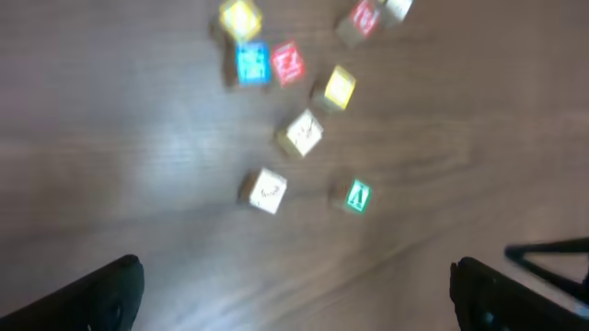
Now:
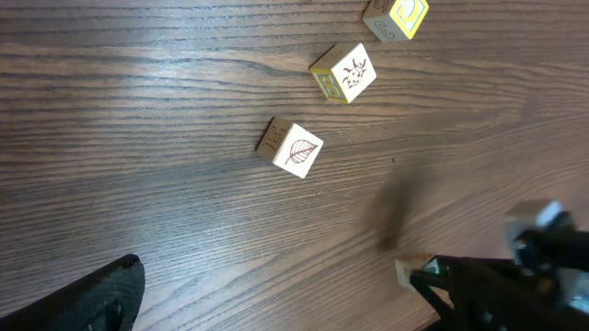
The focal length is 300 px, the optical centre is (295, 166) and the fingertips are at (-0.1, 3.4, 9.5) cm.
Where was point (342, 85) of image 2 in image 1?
[296, 145]
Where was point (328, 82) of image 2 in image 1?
[287, 143]
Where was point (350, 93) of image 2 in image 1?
[302, 150]
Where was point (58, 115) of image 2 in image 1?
[101, 177]
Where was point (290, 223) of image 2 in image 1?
[273, 256]
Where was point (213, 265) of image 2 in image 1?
[209, 294]
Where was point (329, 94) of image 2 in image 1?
[290, 152]
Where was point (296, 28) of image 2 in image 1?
[262, 109]
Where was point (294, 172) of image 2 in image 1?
[267, 209]
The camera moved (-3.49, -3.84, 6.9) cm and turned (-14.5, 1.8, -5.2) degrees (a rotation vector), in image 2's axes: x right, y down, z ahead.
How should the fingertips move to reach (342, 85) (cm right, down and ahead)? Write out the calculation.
In image 1: (296, 145)
Lens distortion: small
Without the rotation = (296, 145) rotated by (14.5, -1.8, 5.2) degrees = (292, 65)
Shift in x = 292 - 342 = -50 px
Pixels from centre = 292 - 295 = -3 px
Depth = (focal length * move right - pixels from centre * move ahead) / shift = (300 * (-3.49) - (-3) * 6.9) / (-50) = (-1047 - (-20.7)) / (-50) = -1026.3 / (-50) = 20.5 cm
Right of the camera = (x - centre x) * depth / focal length = (342 - 295) * 20.5 / 300 = 3.2 cm
Down from the camera = (y - centre y) * depth / focal length = (85 - 166) * 20.5 / 300 = -5.5 cm
Offset = (right, down, depth) - fingertips = (3.2, -5.5, 20.5) - (-0.1, 3.4, 9.5) = (3.3, -8.9, 11.0) cm
Would the fingertips close on that exact spot? no
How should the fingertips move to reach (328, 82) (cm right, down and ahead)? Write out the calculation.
In image 1: (287, 143)
Lens distortion: small
Without the rotation = (287, 143) rotated by (14.5, -1.8, 5.2) degrees = (283, 62)
Shift in x = 283 - 328 = -45 px
Pixels from centre = 283 - 295 = -12 px
Depth = (focal length * move right - pixels from centre * move ahead) / shift = (300 * (-3.49) - (-12) * 6.9) / (-45) = (-1047 - (-82.8)) / (-45) = -964.2 / (-45) = 21.4 cm
Right of the camera = (x - centre x) * depth / focal length = (328 - 295) * 21.4 / 300 = 2.4 cm
Down from the camera = (y - centre y) * depth / focal length = (82 - 166) * 21.4 / 300 = -6.0 cm
Offset = (right, down, depth) - fingertips = (2.4, -6.0, 21.4) - (-0.1, 3.4, 9.5) = (2.5, -9.4, 11.9) cm
Would the fingertips close on that exact spot? no
